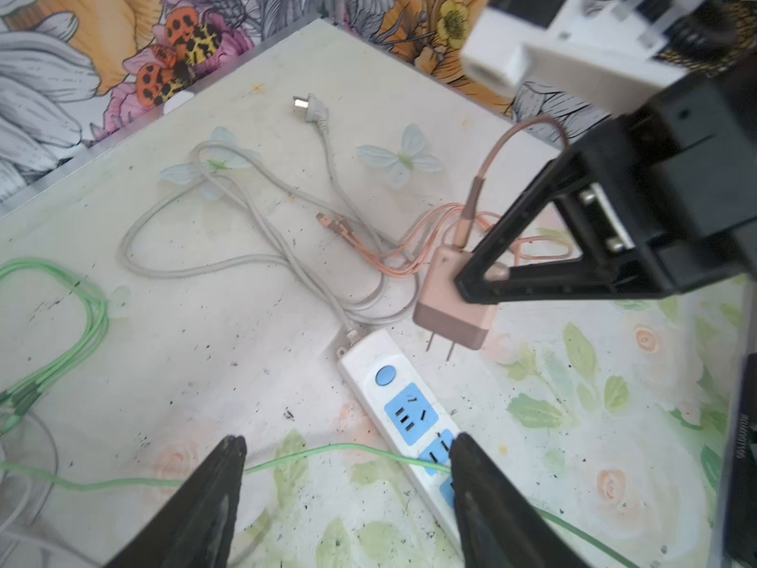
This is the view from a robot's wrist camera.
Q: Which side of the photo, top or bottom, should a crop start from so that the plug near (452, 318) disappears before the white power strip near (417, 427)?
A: top
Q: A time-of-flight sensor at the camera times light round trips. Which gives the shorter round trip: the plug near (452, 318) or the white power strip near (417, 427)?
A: the plug
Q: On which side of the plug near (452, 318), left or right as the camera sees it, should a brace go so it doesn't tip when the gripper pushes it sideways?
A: right
